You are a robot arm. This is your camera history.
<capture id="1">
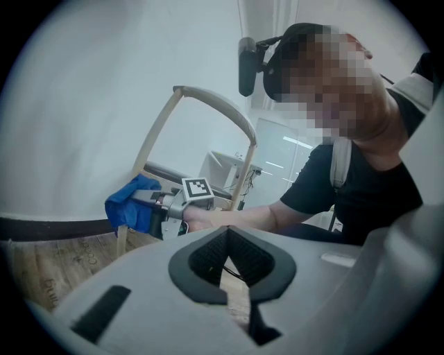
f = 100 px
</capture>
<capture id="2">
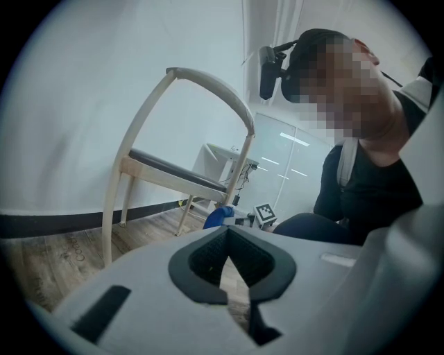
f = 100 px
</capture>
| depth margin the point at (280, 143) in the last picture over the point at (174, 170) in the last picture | 184cm |
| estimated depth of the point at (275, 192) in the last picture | 205cm |
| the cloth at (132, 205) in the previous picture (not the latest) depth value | 19cm |
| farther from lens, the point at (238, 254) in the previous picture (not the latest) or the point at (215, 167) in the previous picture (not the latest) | The point at (215, 167) in the previous picture (not the latest) |
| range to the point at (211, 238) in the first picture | 8cm |
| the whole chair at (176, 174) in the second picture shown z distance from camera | 27cm |
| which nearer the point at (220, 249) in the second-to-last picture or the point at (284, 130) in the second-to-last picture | The point at (220, 249) in the second-to-last picture |
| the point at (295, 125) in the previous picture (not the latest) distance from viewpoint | 211cm |
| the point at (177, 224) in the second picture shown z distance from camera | 72cm |
